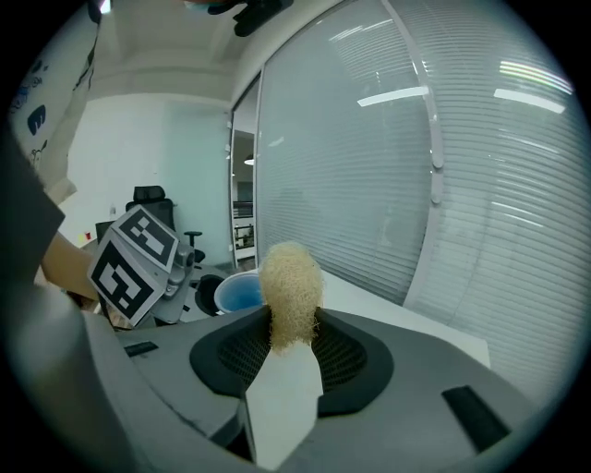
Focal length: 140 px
**How far does the tan scrub sponge at <291, 297> lie from the point of view of this shot?**
Approximately 3.8 inches

**In terms of distance from the camera, does point <269, 345> exceed point <305, 139>?**
No

**Estimate the camera's range to point <357, 202>.**
Approximately 18.2 inches

**How far away does point <235, 220> sit from the point where this was shot?**
Approximately 78.8 inches

